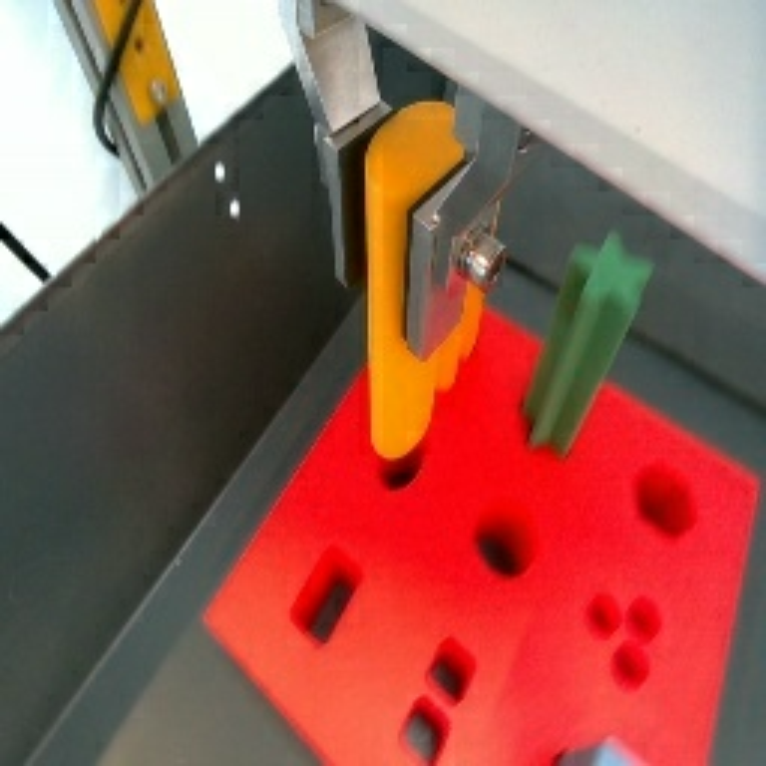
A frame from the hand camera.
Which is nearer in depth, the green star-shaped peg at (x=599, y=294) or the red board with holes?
green star-shaped peg

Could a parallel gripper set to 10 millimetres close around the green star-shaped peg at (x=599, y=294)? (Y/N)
N.

